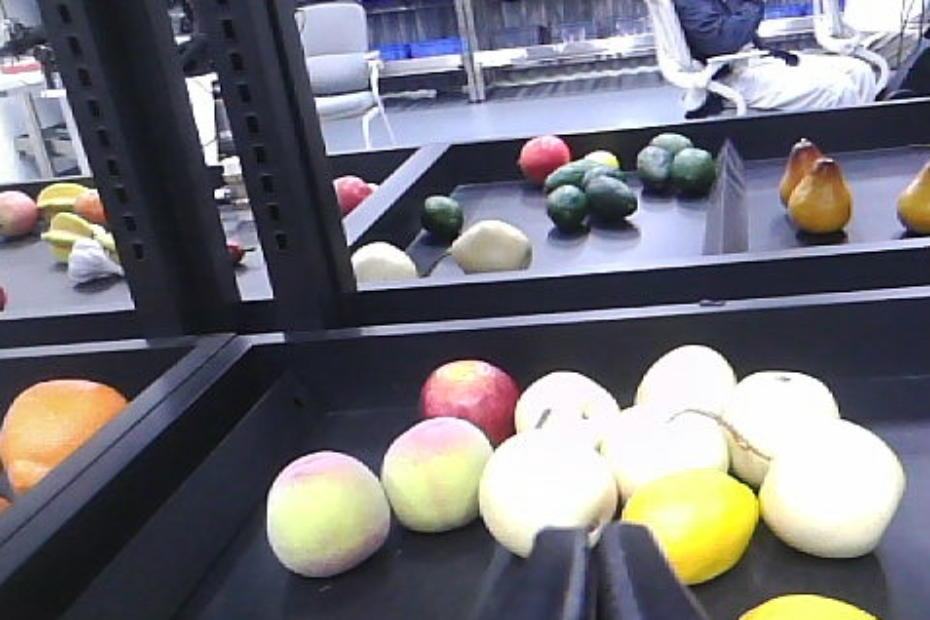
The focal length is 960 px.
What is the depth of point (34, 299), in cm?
126.5
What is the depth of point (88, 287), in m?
1.286
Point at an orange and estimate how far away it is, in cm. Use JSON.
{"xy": [55, 416], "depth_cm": 71.4}
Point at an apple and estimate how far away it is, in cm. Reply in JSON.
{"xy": [470, 390], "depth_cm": 71.0}
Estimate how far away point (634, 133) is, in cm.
153.9
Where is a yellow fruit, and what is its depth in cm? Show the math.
Location: (700, 513)
Endpoints: (663, 478), (737, 558)
Span in pixels = sqrt((737 - 663)**2 + (558 - 478)**2) = 109 px
Physical span ~ 6.3 cm
Distance = focal length * physical span / span in pixels = 960 * 6.3 / 109 = 55.5 cm
